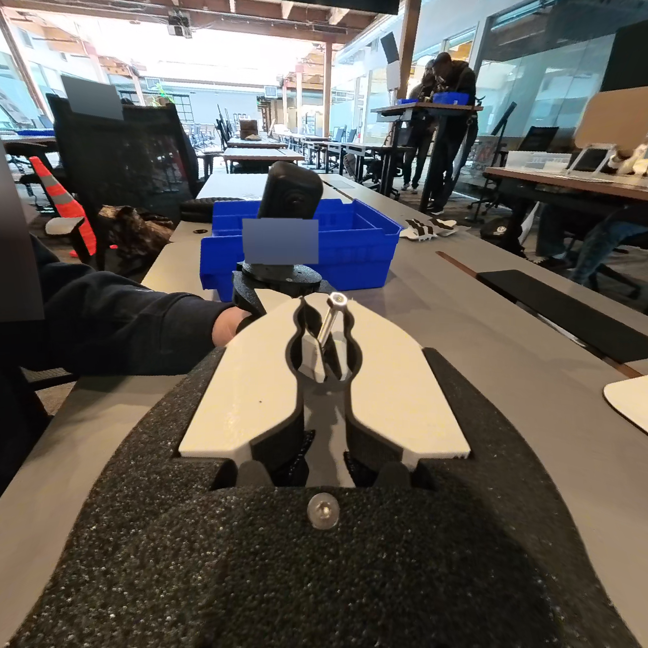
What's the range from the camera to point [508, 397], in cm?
27.6
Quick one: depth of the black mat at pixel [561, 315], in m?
0.409
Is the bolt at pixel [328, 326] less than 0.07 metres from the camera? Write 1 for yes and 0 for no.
0
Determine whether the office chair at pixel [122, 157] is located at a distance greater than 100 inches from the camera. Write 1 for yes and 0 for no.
0
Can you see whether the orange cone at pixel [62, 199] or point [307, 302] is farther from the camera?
orange cone at pixel [62, 199]
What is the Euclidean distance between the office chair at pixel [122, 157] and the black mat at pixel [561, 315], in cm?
160.4
